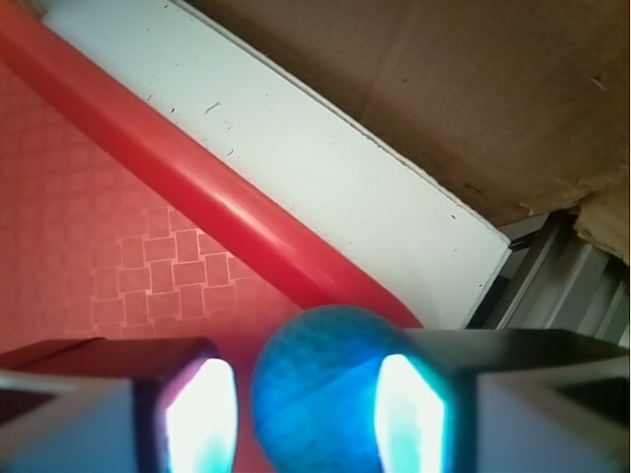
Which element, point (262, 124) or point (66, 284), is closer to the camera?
point (66, 284)

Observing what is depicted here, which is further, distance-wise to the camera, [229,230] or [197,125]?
[197,125]

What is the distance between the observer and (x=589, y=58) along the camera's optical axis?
61 mm

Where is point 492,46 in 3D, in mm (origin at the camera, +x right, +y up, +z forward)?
(46, 47, 73)

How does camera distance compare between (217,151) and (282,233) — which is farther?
(217,151)

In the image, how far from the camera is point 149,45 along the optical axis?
114 mm

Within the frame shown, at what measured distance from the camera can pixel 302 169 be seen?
0.112 m

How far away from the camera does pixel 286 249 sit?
0.085m

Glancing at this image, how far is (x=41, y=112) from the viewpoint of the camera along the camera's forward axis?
0.333 ft

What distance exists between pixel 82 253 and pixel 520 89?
0.130 metres

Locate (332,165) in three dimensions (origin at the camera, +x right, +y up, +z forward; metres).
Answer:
(0.012, 0.027, 0.113)

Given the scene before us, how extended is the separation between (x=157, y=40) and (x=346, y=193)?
90 millimetres

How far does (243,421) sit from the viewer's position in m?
0.091

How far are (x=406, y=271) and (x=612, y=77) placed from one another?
0.242ft

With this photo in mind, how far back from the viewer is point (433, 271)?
11.0 centimetres

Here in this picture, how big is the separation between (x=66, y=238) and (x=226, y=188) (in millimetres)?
54

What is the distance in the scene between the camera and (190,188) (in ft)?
0.289

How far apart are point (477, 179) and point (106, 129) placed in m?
0.124

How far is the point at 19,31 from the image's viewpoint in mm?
90

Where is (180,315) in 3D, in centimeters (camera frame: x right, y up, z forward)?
(-3.5, -2.2, 9.4)
